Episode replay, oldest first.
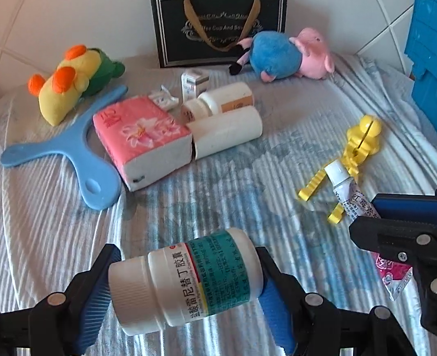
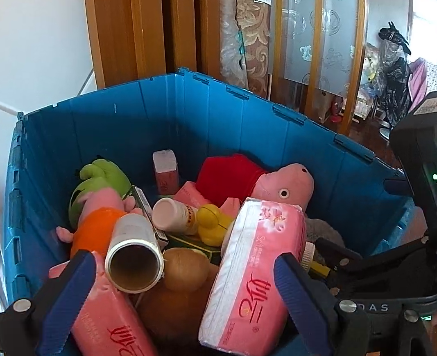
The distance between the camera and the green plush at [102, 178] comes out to 18 inches.
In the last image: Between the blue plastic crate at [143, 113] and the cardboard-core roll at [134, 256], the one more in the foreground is the cardboard-core roll.
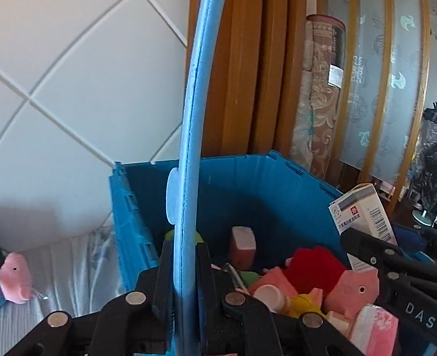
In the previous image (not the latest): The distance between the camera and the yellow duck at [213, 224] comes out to 13 inches.
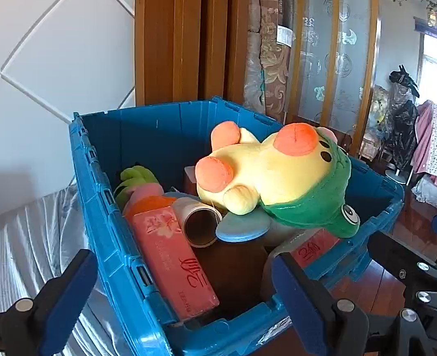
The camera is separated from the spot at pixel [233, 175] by 10 inches.
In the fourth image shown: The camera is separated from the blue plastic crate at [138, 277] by 6 inches.
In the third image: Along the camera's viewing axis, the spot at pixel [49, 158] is 21 inches out.
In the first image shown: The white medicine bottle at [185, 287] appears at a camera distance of 3 inches.
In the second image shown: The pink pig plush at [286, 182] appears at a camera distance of 14 inches.
